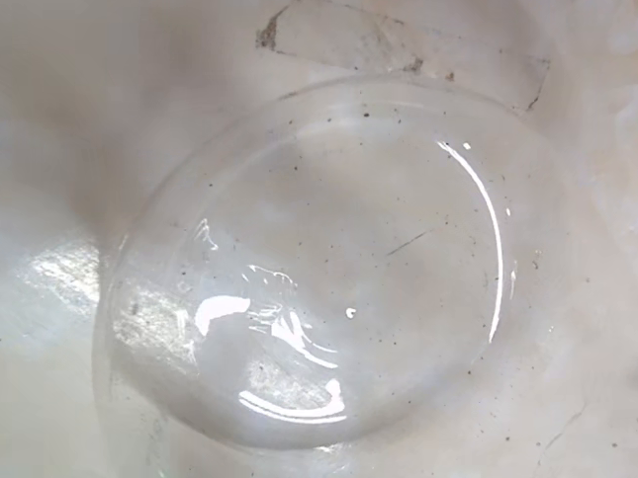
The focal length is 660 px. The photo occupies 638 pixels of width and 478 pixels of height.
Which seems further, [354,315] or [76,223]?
[354,315]

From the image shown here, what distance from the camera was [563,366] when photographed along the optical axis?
0.647 ft

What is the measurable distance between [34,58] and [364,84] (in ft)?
0.207

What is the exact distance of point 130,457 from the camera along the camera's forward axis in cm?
17.2

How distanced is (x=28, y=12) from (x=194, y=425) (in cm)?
9.3

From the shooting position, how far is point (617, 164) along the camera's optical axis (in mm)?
173

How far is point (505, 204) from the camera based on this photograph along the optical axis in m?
0.170

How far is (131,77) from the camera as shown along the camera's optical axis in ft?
0.451

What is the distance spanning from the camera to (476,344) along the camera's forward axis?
0.606ft

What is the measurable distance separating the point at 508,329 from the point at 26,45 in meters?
0.133

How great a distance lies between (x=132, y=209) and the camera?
0.147 m

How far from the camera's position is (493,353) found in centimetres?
18.8

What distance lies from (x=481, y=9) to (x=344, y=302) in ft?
0.238

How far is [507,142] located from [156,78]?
82 mm

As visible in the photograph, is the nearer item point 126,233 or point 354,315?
point 126,233

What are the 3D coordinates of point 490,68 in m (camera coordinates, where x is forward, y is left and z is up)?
(0.154, -0.041, 0.038)

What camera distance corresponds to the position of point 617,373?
20.7 cm

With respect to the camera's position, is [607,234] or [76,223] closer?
[76,223]

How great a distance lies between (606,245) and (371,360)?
0.076 meters

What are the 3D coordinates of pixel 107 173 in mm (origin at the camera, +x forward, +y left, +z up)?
(144, 41, 12)

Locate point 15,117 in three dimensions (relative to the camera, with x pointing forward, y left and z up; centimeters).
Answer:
(13.6, 5.4, 2.1)
